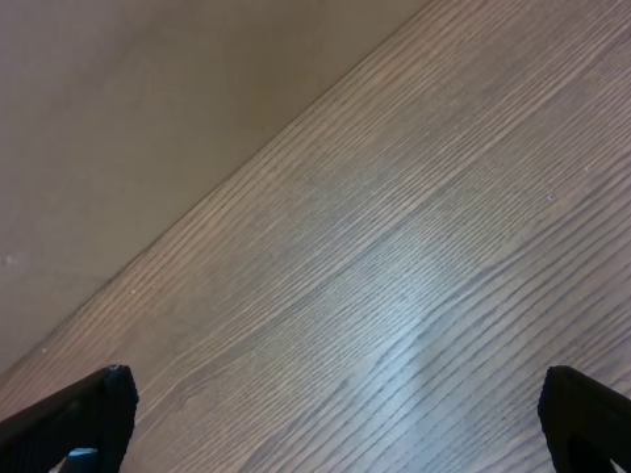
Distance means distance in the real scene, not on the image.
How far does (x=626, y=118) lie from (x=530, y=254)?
5.86 inches

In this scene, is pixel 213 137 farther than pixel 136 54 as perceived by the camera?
Yes

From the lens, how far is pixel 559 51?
0.398m

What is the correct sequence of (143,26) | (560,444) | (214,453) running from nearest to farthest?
(560,444) → (143,26) → (214,453)

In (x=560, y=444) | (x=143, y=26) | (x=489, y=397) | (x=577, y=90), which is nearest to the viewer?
(x=560, y=444)

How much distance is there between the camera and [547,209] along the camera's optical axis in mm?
372

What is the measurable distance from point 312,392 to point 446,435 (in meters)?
0.126

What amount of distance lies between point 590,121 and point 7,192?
0.498 meters

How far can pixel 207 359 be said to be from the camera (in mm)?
451

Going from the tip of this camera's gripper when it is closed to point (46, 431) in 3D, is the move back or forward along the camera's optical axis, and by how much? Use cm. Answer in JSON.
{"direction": "back", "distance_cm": 2.5}

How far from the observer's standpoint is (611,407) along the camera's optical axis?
2.77 inches

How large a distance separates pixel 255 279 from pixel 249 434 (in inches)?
5.99

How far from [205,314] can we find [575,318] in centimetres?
35.4

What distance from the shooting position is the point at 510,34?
1.371 feet

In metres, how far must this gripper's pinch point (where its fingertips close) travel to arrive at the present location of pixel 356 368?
0.318

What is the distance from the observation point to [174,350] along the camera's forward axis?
1.529ft

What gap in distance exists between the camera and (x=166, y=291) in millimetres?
486

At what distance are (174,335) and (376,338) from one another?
0.732 ft

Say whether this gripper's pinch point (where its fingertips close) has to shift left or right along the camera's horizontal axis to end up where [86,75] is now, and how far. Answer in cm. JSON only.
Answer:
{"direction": "left", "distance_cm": 16.4}

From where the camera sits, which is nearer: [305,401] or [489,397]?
[489,397]

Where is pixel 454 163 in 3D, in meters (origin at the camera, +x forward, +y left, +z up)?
(0.409, -0.135, 0.071)

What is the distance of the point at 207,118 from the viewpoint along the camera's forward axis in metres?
0.402

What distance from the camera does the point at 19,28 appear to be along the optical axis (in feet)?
0.845

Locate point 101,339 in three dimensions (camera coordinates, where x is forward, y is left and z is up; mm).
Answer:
(500, 246, -119)

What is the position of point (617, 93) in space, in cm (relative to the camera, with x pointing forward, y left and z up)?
(37.3, -27.4, 13.0)

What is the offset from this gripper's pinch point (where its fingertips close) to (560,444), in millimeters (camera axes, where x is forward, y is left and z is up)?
(-10, -47, -8)

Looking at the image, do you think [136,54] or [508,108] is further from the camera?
[508,108]
